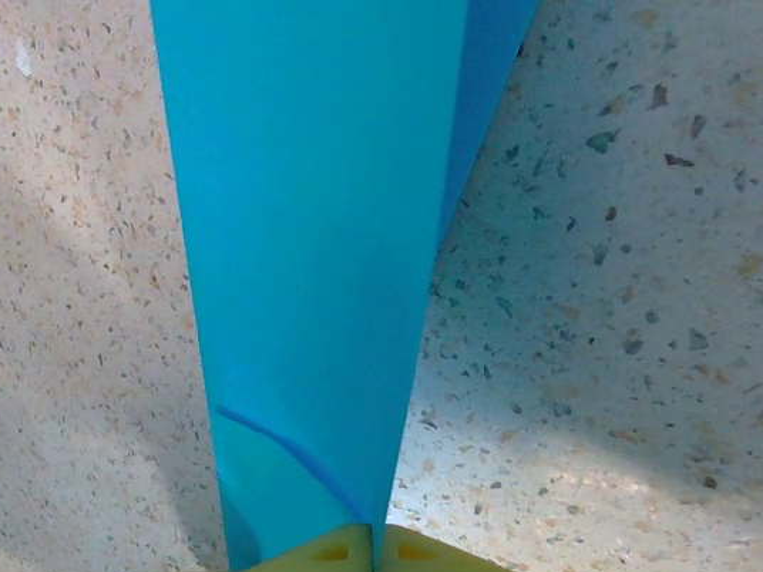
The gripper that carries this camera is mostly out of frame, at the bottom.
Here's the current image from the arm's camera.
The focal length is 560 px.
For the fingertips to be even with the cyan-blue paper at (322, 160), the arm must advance 4.2 centimeters.
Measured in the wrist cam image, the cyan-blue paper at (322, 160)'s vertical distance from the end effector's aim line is 5.7 centimeters up.
